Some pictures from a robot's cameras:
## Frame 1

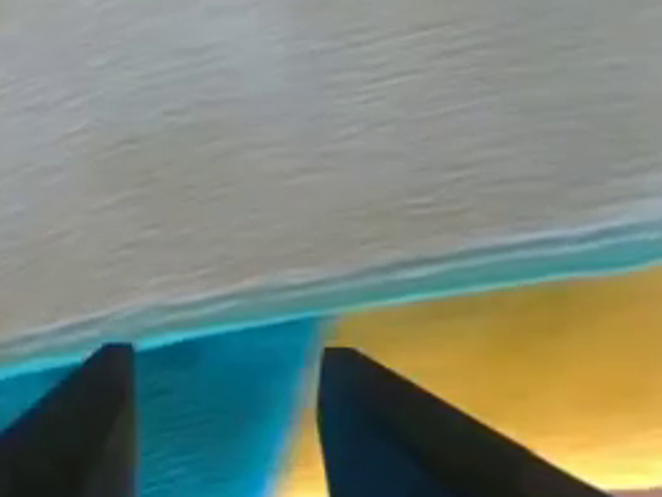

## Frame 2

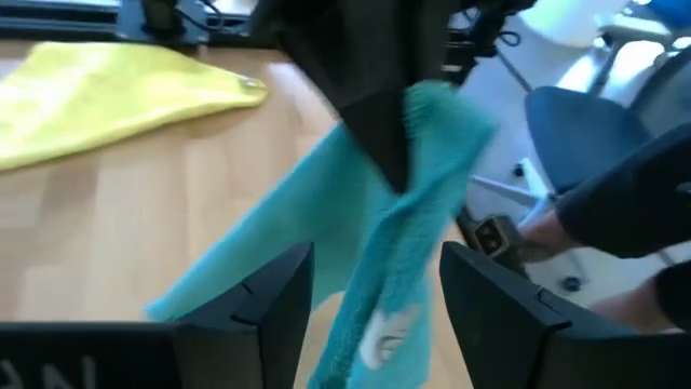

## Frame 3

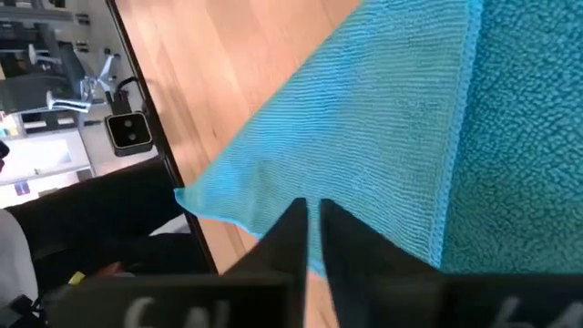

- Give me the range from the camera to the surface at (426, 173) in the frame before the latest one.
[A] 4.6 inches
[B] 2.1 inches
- [A] 4.6 inches
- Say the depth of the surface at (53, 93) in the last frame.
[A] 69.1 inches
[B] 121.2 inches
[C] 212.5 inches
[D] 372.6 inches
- [B] 121.2 inches
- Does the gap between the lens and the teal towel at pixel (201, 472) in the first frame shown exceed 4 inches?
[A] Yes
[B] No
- [A] Yes
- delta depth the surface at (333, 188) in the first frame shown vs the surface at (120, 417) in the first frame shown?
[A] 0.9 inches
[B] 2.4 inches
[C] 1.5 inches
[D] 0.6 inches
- [B] 2.4 inches
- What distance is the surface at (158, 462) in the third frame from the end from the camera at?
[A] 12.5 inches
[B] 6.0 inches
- [B] 6.0 inches
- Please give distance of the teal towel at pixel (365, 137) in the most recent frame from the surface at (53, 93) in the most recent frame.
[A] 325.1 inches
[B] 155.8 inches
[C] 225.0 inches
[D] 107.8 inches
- [B] 155.8 inches
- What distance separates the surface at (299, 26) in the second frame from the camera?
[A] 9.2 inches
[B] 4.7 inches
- [B] 4.7 inches
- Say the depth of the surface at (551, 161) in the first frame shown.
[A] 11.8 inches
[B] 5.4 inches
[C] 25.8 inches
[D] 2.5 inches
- [B] 5.4 inches
